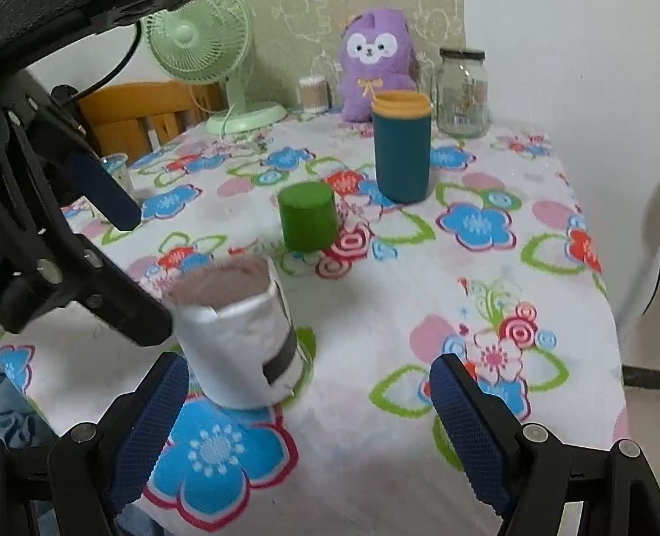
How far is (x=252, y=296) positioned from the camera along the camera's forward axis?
0.165m

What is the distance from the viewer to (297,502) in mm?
154

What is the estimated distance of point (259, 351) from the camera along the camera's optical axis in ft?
0.571

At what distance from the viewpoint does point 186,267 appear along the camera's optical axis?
0.318 meters

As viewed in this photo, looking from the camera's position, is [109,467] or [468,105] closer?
[109,467]

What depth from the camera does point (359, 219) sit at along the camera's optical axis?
0.355m

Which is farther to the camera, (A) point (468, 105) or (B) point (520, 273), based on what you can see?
(A) point (468, 105)

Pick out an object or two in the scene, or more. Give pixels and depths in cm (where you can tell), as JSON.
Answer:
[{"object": "purple plush", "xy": [374, 62], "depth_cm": 54.6}, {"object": "green cup", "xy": [306, 216], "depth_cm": 30.0}, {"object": "green desk fan", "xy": [208, 48], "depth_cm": 51.7}, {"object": "glass jar", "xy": [462, 92]}, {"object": "teal tumbler", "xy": [401, 145], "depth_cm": 33.3}]

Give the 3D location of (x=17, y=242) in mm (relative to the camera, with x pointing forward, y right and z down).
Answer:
(63, -74, -6)

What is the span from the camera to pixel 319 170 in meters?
0.457

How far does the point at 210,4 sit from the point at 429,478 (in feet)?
2.194

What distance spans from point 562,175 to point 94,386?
56.8 cm

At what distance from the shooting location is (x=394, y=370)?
0.216 meters

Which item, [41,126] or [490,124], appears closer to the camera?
[41,126]

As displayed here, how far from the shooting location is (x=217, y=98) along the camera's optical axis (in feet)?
2.556

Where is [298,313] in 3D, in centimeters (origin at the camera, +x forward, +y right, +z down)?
(26.1, -2.2, 3.3)

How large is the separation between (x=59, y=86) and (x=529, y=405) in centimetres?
139.5

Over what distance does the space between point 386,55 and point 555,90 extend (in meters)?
0.327
